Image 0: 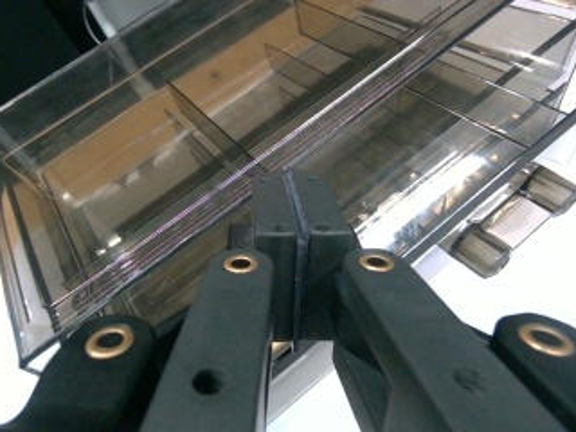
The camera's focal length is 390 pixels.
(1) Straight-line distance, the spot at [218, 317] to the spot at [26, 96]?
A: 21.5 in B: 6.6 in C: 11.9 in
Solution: B
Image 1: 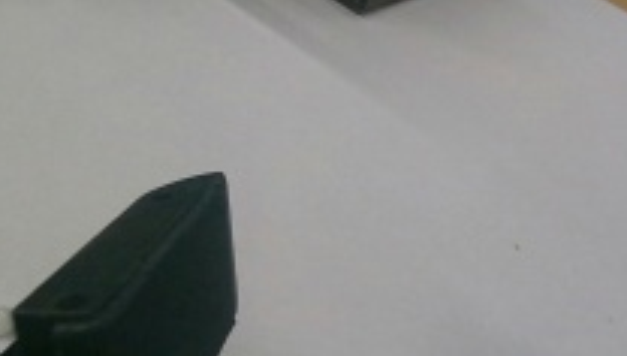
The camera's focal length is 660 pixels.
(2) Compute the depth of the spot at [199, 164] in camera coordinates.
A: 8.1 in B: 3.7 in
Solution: A
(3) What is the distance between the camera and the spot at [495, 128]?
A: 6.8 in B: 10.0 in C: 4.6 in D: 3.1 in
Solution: B
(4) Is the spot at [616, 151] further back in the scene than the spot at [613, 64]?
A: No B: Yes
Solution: A
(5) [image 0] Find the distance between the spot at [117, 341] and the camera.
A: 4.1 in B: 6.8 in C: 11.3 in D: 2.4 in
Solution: D
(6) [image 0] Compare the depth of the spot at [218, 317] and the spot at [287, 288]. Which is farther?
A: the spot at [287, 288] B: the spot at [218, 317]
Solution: A
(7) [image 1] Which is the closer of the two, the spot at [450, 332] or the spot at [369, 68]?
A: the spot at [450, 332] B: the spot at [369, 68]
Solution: A
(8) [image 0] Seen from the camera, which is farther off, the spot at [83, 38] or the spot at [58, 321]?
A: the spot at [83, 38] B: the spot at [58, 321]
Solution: A
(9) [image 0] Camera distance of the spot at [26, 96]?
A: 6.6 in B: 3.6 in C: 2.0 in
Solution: A
